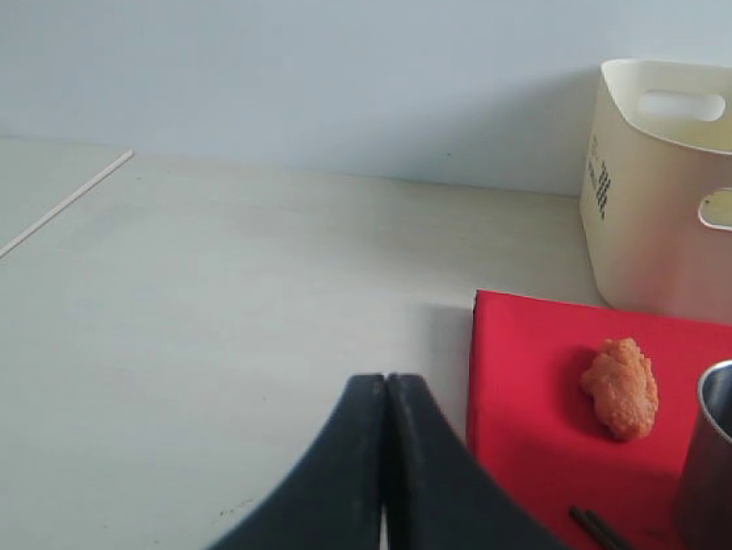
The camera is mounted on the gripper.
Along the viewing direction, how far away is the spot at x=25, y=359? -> Around 0.435 metres.
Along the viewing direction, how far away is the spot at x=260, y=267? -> Around 0.542 metres.
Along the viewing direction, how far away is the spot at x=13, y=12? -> Around 0.681 metres.
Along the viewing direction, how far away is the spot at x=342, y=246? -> Around 0.577 metres.
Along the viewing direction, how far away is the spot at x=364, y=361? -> Around 0.445 metres.
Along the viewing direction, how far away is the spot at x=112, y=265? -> Around 0.534 metres.
